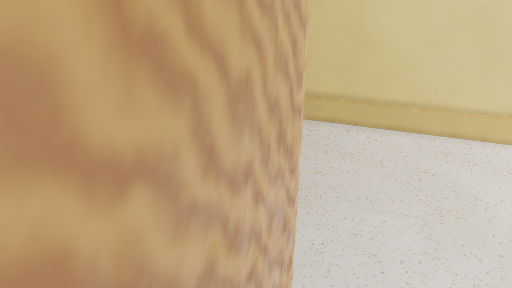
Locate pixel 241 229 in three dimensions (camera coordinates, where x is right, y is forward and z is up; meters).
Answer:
(-0.010, 0.313, -0.059)

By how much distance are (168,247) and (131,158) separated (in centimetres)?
5.7

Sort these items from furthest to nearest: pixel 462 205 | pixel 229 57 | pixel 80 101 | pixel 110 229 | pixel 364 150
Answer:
pixel 364 150 > pixel 462 205 > pixel 229 57 > pixel 110 229 > pixel 80 101

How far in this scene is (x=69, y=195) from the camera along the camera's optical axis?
12.3 centimetres

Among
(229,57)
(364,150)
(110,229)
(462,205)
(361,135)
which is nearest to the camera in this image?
(110,229)

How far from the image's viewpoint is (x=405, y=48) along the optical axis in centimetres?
221.7

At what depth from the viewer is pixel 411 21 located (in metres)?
2.155

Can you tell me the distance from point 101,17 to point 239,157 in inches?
6.53

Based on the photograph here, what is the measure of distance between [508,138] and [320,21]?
3.543ft

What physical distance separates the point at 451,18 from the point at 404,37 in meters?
0.219

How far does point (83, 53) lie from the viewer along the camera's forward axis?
12.1 centimetres

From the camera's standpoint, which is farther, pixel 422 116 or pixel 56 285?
pixel 422 116

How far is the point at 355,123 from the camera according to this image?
7.866 feet

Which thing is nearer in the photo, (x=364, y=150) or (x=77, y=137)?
(x=77, y=137)

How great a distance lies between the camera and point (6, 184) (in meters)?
0.101

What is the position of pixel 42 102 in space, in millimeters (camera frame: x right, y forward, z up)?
(-51, 108, 10)

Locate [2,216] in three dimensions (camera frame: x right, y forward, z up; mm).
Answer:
(-56, 101, -16)

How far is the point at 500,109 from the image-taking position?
2.221 meters

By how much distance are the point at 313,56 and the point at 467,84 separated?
0.763 meters

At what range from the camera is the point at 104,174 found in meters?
0.139

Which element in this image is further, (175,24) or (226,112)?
(226,112)

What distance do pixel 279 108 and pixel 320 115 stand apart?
6.822ft

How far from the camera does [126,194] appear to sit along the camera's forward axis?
0.503 ft
